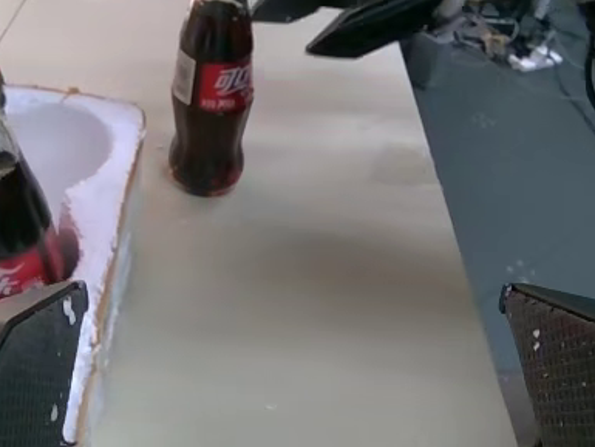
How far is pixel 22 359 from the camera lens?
0.238 ft

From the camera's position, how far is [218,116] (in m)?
0.395

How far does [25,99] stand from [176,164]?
0.125m

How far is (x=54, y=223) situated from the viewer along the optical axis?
275 millimetres

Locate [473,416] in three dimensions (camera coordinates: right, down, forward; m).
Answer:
(0.100, 0.111, 0.352)

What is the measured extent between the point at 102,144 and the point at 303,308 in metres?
0.158

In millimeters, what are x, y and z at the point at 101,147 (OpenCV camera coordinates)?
(-102, -39, 311)

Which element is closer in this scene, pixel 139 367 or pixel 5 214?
pixel 5 214

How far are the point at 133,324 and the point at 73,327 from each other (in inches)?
10.43

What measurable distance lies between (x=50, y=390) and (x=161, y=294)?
11.45 inches

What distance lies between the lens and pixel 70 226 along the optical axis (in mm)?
270

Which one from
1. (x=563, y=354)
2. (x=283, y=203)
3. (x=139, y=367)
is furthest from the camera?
(x=283, y=203)

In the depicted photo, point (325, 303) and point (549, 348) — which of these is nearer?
point (549, 348)

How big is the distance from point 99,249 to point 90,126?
0.089 m

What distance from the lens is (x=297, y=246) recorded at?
42.1 cm

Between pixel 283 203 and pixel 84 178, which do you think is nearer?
pixel 84 178

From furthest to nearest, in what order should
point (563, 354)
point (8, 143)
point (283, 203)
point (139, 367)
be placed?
point (283, 203) → point (139, 367) → point (8, 143) → point (563, 354)

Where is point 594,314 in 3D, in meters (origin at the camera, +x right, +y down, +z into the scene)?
(0.040, 0.012, 0.085)

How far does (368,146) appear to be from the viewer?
1.722 feet

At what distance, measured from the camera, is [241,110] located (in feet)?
1.315

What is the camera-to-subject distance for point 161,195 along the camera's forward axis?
0.432 metres

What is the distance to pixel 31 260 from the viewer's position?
9.31 inches

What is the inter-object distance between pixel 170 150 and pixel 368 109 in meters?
0.212
